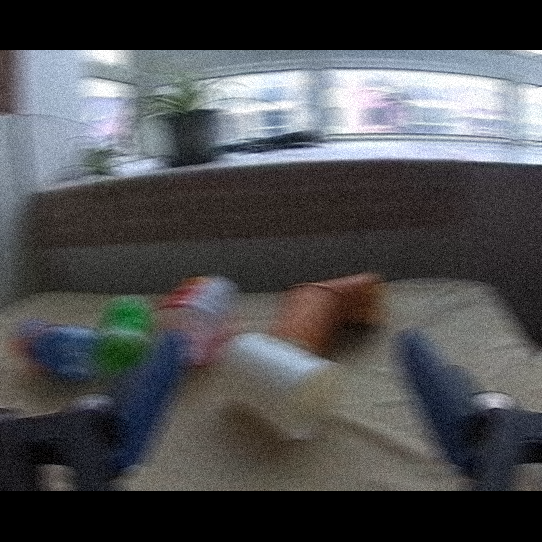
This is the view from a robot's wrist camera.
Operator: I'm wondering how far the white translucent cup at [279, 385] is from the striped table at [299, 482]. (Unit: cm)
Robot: about 8.3cm
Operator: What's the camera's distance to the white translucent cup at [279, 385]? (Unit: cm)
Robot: about 25.1cm
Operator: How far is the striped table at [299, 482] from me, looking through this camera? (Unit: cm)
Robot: about 22.8cm
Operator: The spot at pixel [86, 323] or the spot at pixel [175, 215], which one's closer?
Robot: the spot at pixel [86, 323]
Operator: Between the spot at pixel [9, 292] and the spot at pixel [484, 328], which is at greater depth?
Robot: the spot at pixel [9, 292]
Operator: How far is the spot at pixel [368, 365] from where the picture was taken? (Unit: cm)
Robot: about 35.1cm
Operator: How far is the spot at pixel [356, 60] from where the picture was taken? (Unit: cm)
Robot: about 108.8cm
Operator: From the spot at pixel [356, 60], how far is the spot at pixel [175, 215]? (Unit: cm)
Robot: about 98.6cm
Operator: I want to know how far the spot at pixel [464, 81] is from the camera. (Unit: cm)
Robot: about 109.5cm
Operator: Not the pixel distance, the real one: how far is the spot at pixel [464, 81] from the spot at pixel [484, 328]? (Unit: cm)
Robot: about 125.8cm
